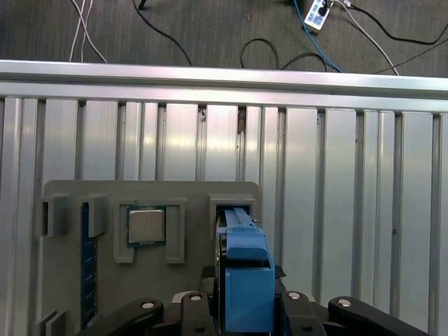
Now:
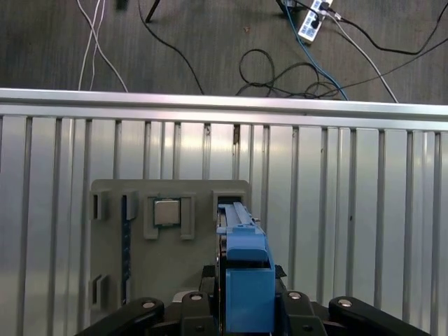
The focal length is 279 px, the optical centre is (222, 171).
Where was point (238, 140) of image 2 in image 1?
[244, 128]
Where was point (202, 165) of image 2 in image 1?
[195, 163]
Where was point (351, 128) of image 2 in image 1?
[395, 112]
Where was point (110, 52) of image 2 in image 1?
[101, 42]
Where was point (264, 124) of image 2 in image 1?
[278, 107]
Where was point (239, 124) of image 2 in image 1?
[246, 106]
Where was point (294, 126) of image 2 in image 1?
[319, 109]
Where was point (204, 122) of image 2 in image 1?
[198, 104]
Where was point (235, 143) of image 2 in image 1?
[240, 133]
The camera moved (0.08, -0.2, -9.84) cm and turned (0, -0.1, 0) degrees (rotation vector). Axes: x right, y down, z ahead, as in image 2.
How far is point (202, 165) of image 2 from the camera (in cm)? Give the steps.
Match in image 1: (195, 163)
Lens distortion: small
With the camera's turn undone = (195, 163) rotated by (0, 0.1, 0) degrees = (195, 163)
Parallax in x = 195 − 202 = -7 px, too small to triangulate
Depth by eye ≈ 37.7 cm
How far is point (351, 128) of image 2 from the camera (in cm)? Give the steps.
Match in image 1: (395, 112)
Lens distortion: small
With the camera's turn undone = (395, 112) rotated by (0, 0.1, 0) degrees = (396, 112)
Parallax in x = 396 − 351 = 45 px
Pixels from centre = 396 − 222 = 174 px
Depth = (focal length × move right − pixels from centre × move ahead) / parallax = (279 × 0.08 − 174 × (-9.84)) / 45 = (22.32 − (-1712.16)) / 45 = 1734.48 / 45 = 38.5 cm
